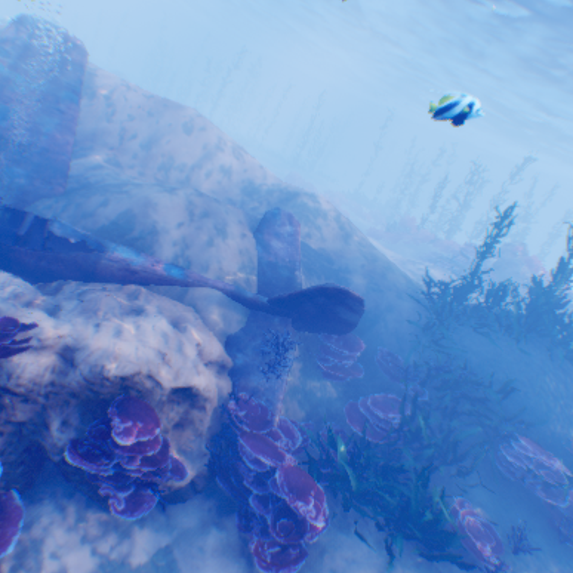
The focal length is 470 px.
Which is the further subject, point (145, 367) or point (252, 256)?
point (252, 256)

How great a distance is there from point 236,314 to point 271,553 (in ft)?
13.6

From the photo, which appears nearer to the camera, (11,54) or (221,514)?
(221,514)

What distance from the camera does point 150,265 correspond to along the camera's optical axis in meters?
8.80

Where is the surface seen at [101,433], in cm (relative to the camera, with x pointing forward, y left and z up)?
(622, 235, -188)

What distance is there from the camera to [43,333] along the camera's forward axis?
6.39 m

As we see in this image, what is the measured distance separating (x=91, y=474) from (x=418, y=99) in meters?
60.3

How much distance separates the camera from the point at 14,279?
301 inches

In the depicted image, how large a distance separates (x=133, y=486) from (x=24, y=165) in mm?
7333

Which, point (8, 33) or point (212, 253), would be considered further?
point (8, 33)

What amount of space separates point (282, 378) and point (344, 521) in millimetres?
2662

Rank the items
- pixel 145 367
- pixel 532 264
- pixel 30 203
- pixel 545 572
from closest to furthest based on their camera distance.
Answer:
1. pixel 145 367
2. pixel 545 572
3. pixel 30 203
4. pixel 532 264

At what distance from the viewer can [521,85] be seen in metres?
31.1

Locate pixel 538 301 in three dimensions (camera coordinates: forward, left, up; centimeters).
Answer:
(1152, -634, -37)

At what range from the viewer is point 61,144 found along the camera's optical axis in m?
10.9

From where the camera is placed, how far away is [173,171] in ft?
44.3

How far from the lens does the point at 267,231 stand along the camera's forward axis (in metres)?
10.6

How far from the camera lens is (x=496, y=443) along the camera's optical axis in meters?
10.0

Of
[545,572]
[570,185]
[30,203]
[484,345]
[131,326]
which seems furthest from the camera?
[570,185]

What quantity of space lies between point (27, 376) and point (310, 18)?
146 feet

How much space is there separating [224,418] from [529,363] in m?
7.40

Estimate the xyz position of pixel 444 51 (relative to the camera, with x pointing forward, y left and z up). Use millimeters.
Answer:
(32056, -11004, 16238)

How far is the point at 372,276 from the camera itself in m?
12.6
